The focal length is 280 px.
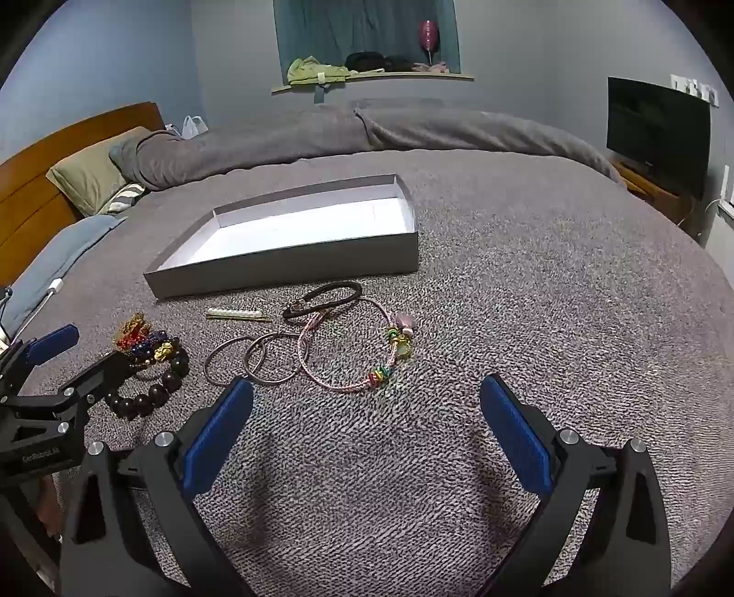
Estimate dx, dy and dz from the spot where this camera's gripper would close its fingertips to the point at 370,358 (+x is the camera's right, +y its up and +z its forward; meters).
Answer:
(0.003, 0.003, 0.033)

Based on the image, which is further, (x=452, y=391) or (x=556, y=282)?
(x=556, y=282)

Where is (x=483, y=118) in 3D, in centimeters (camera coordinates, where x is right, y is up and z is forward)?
(33.1, 50.6, 61.3)

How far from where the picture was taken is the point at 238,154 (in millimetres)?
739

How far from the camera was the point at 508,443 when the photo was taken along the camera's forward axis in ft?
0.27

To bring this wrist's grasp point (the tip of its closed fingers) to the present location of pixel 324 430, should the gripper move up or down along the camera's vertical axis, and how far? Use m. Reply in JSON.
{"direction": "down", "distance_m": 0.027}

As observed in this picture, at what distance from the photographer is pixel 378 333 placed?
18.0 cm

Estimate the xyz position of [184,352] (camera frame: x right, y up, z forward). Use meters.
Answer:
(-0.138, -0.039, 0.183)

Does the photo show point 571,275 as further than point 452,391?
Yes

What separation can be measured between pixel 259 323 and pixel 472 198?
322mm

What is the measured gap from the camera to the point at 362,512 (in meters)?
0.10

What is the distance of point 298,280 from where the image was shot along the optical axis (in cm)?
24.0

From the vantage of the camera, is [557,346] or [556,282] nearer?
[557,346]

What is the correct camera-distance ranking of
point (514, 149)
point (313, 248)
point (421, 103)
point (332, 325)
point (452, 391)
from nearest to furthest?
point (452, 391)
point (332, 325)
point (313, 248)
point (514, 149)
point (421, 103)

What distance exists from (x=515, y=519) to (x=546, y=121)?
2765 millimetres

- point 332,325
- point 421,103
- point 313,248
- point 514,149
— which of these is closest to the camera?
point 332,325

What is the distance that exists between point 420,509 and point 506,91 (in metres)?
2.62

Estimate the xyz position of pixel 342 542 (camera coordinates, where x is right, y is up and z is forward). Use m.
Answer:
(-0.010, -0.108, 0.092)

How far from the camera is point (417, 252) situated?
0.22 meters

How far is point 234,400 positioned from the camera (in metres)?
0.10

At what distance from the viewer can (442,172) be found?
47.0 cm

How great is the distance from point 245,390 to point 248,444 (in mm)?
42

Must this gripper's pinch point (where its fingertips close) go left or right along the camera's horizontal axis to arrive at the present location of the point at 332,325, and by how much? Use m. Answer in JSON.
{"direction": "left", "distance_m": 0.023}

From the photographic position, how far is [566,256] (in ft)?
0.73

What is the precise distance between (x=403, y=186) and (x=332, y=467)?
12.06 inches

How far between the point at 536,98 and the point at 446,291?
2599 millimetres

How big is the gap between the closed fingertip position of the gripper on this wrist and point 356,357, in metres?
0.04
